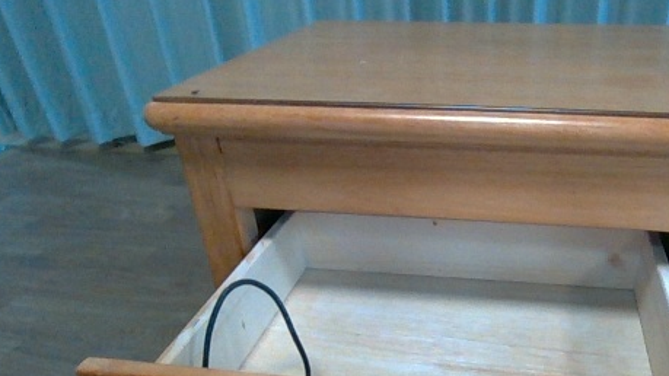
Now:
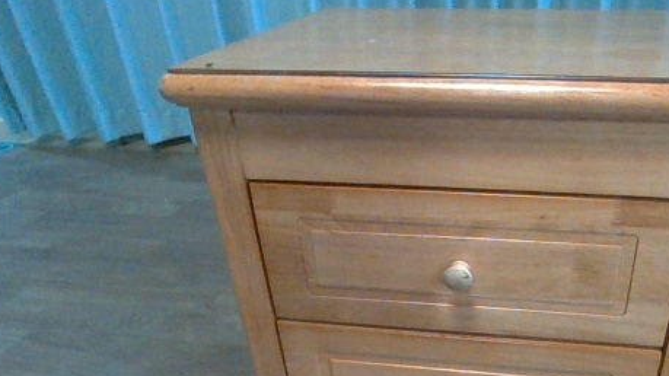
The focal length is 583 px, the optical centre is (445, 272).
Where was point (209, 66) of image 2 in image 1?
[195, 94]
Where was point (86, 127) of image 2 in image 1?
[78, 129]
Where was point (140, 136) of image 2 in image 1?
[133, 138]
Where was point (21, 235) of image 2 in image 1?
[11, 241]
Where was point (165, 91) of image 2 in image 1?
[149, 120]
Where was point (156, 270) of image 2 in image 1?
[149, 279]
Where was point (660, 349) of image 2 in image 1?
out of view
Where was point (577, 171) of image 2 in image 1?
[572, 203]
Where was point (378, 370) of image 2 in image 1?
out of view
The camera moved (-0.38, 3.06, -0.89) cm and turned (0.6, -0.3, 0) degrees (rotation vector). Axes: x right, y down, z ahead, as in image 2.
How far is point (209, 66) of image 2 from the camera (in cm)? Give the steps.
Match in image 1: (195, 94)
Lens distortion: small
With the camera's turn undone = (195, 94) rotated by (-0.6, 0.3, 0) degrees = (199, 101)
Shift in y = 101 − 66 = 35 px
Pixels from centre = 101 − 272 = -171 px
Depth = (focal length × move down − pixels from centre × move ahead) / shift = (583 × 3.06 − (-171) × (-0.89)) / 35 = (1783.98 − 152.19) / 35 = 1631.79 / 35 = 46.6 cm
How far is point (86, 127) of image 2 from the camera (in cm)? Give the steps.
Match in image 1: (78, 129)
Lens distortion: small
With the camera's turn undone = (78, 129) rotated by (-0.6, 0.3, 0) degrees = (83, 136)
Shift in y = 136 − 127 = 9 px, too small to triangulate
Estimated depth ≈ 191.5 cm
